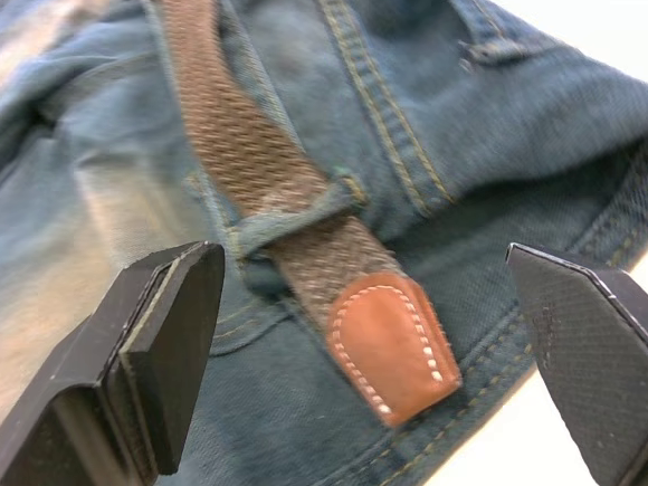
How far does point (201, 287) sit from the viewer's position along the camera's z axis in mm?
97

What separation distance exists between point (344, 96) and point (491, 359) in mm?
91

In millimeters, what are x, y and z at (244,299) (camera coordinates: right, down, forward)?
(-24, 17, 132)

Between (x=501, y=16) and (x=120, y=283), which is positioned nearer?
(x=120, y=283)

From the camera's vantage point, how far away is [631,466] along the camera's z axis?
65 mm

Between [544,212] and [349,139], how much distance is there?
59mm

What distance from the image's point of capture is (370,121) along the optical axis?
13.4 cm

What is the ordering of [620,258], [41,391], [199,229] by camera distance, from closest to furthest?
[41,391] < [620,258] < [199,229]

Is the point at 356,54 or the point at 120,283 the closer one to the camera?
the point at 120,283

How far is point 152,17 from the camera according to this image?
0.185 meters

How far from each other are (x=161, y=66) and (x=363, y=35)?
0.090 meters

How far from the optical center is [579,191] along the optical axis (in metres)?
0.116

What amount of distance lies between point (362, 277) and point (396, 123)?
1.84 inches

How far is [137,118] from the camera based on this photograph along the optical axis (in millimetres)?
175

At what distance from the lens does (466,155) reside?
108 millimetres

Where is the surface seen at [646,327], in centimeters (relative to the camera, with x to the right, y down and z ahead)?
(4.7, 1.2, 6.3)

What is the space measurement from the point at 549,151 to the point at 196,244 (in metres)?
0.090

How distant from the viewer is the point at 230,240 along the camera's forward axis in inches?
4.91

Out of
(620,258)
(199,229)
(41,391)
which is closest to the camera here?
(41,391)

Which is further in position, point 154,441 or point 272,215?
point 272,215

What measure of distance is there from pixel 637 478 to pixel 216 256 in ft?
0.332

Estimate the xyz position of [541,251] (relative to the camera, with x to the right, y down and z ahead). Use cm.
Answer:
(5.0, 0.2, 10.0)

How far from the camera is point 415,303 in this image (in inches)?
4.08
